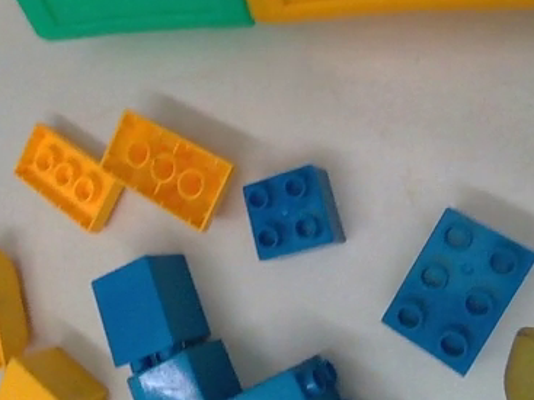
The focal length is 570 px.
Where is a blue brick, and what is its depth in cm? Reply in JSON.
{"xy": [467, 274], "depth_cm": 19.4}
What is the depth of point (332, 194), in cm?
23.8
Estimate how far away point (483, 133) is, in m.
0.215
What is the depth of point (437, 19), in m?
0.229
